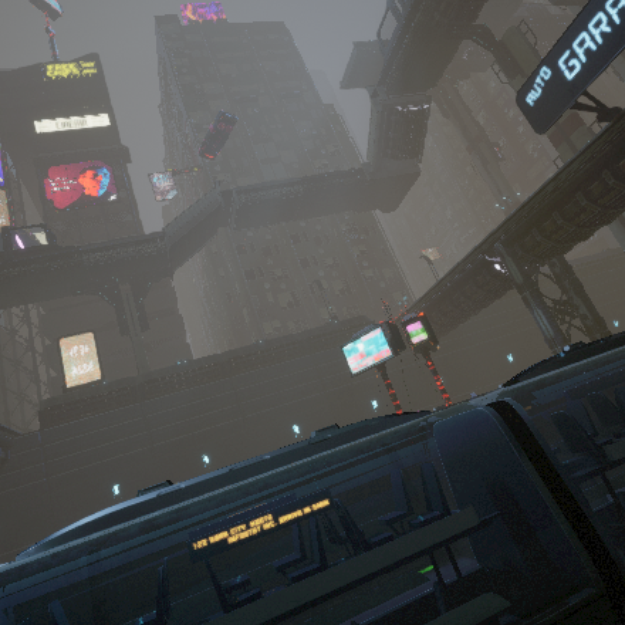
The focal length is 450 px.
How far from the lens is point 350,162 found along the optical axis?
56.1 m

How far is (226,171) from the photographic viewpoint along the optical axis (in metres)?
49.4

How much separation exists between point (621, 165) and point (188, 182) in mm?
50530

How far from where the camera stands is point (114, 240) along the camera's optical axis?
3331cm

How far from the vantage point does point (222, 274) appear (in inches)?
1945

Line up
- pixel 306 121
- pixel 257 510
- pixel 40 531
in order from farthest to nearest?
pixel 306 121 > pixel 40 531 > pixel 257 510

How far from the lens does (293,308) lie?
153 feet

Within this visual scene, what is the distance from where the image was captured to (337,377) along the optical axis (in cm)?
3271

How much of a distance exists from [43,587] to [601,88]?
93.7m

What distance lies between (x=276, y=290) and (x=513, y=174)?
45534 millimetres

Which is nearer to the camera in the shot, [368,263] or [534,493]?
[534,493]

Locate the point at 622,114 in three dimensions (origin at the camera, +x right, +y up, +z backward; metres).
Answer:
(10.58, 6.82, -16.08)

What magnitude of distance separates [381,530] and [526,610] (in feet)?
8.64

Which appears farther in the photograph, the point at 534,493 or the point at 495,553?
the point at 495,553

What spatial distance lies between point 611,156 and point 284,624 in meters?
18.8

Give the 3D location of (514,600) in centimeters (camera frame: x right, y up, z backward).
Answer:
(347, -496, -820)

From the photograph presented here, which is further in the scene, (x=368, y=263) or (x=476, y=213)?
(x=476, y=213)

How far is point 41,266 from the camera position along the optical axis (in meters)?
31.3

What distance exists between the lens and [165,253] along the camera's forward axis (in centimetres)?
3487

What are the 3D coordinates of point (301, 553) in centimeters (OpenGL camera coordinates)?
(-19, -371, -712)

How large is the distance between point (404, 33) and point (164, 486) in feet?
115

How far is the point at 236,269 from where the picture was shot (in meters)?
45.5

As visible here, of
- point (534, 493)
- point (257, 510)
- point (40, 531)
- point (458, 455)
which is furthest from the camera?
point (40, 531)
